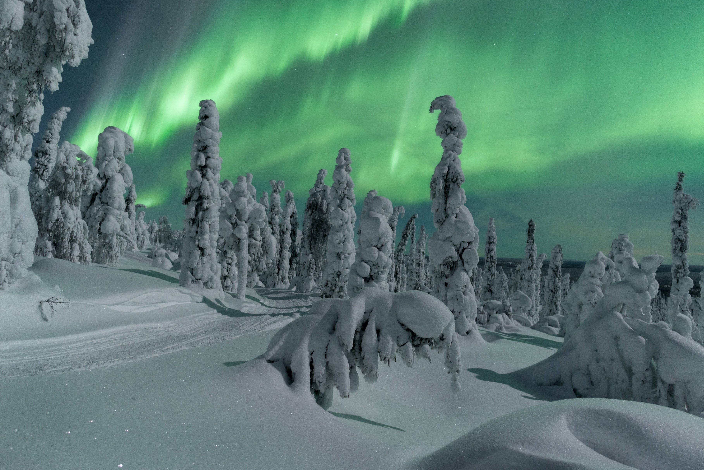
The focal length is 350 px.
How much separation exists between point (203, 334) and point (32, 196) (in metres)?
21.1

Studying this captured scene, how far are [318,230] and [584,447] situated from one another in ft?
98.0

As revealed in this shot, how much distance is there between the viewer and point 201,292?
57.1 ft

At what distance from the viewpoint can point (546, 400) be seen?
8373 millimetres

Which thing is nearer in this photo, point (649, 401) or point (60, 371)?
point (60, 371)

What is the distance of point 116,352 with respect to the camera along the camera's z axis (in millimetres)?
6902

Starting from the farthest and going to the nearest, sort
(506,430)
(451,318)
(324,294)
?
(324,294)
(451,318)
(506,430)

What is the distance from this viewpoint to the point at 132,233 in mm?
34021

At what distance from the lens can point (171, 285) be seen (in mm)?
15959

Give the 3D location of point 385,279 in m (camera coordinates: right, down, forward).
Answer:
(1.66, 2.22, 17.61)

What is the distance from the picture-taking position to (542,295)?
5868cm

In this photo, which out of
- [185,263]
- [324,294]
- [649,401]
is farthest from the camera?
[324,294]

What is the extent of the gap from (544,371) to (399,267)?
120ft

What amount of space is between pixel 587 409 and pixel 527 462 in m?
1.08

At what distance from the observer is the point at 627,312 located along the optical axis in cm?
1050

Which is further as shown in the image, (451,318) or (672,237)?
(672,237)

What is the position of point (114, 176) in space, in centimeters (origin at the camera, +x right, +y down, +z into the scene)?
(-1530, -379, 2287)

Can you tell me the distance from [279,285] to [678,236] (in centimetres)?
3355

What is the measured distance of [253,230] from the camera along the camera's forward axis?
97.7ft

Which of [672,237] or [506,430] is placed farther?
[672,237]

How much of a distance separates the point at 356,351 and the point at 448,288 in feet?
36.2

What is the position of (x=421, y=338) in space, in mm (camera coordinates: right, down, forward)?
(954, 1421, 4894)

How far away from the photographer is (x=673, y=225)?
75.7 feet
